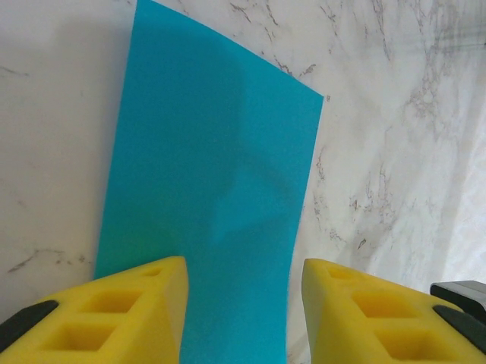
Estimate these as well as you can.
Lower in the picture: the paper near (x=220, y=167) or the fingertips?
the fingertips
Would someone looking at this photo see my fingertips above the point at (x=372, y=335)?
yes
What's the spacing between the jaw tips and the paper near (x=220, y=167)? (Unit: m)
roughly 0.036 metres
